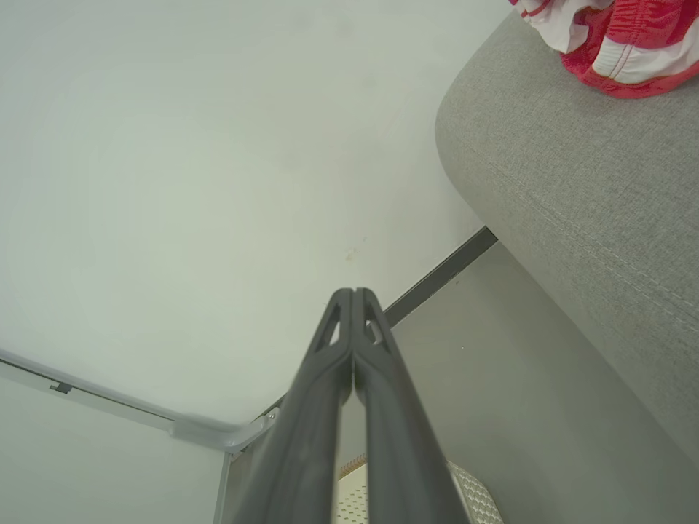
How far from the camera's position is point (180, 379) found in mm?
857

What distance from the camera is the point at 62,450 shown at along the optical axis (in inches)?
28.12

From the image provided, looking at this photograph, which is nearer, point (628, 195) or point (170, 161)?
point (628, 195)

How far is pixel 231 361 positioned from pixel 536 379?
65.3cm

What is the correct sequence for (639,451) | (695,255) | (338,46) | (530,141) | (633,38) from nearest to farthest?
1. (695,255)
2. (633,38)
3. (530,141)
4. (639,451)
5. (338,46)

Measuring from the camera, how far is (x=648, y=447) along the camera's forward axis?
1.210 ft

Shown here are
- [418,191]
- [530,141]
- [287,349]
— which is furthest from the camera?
[287,349]

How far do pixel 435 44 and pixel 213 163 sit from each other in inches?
14.70

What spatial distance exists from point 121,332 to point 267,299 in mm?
319

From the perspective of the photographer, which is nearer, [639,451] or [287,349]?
[639,451]

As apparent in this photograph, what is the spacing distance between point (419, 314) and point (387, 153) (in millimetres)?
374

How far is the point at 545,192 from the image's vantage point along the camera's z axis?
10.05 inches

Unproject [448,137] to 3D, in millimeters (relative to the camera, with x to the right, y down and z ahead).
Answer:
(124, -156, 450)

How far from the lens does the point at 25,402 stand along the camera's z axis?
72.8 cm

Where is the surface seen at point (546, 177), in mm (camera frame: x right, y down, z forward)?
(145, -63, 257)

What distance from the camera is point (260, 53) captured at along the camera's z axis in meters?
0.50

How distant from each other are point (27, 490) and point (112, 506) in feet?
0.51

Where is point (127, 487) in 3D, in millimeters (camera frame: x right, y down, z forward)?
(-484, 490, 740)

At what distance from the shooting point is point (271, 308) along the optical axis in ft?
2.49

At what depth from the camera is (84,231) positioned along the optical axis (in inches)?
24.41

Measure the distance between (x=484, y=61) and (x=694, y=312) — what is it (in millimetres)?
352

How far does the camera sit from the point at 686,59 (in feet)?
0.57

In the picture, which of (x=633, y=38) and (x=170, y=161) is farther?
(x=170, y=161)
